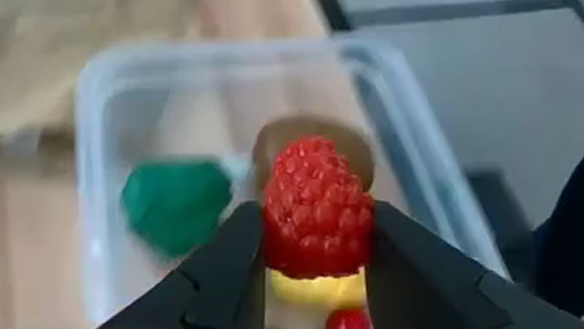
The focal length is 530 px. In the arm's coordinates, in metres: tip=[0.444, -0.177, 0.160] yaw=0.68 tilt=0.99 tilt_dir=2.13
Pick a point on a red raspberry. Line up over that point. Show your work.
Red raspberry: pixel (318, 207)
Going straight down, the gripper lands at: (323, 230)
Offset right in the picture ≈ -0.005 m
Offset up in the picture ≈ -0.001 m
Picture right, in the arm's axes = (cos(yaw), sin(yaw)) = (cos(0.68), sin(0.68)) = (0.778, 0.629)
Picture up, in the arm's axes = (-sin(yaw), cos(yaw)) = (-0.629, 0.778)
Move = offset right × picture right + offset up × picture up = -0.005 × (0.778, 0.629) + (-0.001) × (-0.629, 0.778) = (-0.003, -0.004) m
Goal = tip + move = (0.444, -0.177) + (-0.003, -0.004) = (0.441, -0.181) m
Length of the move = √((-0.003)² + (-0.004)²) = 0.005 m
Lined up already (within 0.02 m)? 0.005 < 0.02, so yes
